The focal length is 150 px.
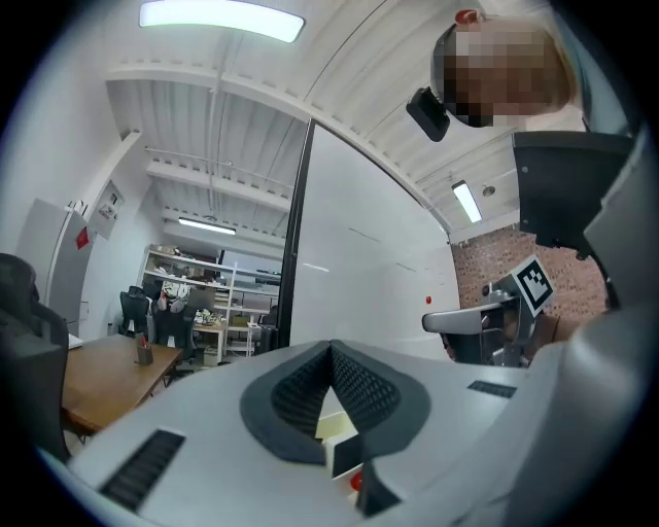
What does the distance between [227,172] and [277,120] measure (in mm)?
1418

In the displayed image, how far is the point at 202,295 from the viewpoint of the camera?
2.789 metres

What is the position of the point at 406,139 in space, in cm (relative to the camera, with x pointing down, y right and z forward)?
(-173.1, 104.4, 174.3)

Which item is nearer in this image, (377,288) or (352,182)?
(377,288)

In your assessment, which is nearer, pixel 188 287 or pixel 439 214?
pixel 188 287

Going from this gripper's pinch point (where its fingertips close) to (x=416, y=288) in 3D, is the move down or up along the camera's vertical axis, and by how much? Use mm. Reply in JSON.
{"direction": "down", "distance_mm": 59}

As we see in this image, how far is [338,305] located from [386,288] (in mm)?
198

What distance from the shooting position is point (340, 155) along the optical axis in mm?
498

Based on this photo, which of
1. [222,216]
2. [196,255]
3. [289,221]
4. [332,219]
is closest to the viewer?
[289,221]

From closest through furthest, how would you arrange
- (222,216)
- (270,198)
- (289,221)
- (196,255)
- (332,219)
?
(289,221), (332,219), (270,198), (222,216), (196,255)

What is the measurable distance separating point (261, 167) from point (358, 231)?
8.761ft

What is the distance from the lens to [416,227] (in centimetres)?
75.1

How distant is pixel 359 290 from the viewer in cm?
39.1

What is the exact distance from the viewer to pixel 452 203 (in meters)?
2.844

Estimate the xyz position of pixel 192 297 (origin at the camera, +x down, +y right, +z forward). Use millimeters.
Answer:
(764, -2935, 2567)

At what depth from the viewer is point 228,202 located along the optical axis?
3117 mm

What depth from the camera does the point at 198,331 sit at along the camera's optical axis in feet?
6.309

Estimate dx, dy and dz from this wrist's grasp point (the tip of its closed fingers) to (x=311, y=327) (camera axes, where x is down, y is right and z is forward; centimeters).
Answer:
(7.6, -4.9, 17.9)

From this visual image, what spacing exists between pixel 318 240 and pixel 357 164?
416 mm

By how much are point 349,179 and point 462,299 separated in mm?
4291

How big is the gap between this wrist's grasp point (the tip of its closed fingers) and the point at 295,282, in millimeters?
200

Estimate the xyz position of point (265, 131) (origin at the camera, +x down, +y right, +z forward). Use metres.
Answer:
(-1.772, -0.909, 1.647)

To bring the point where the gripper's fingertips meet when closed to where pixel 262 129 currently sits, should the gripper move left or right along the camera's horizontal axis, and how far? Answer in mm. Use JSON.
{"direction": "left", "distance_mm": 949}

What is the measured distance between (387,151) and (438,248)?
6.221ft

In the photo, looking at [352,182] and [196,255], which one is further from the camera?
[196,255]

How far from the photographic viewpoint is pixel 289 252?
0.303m

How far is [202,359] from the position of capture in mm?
2386
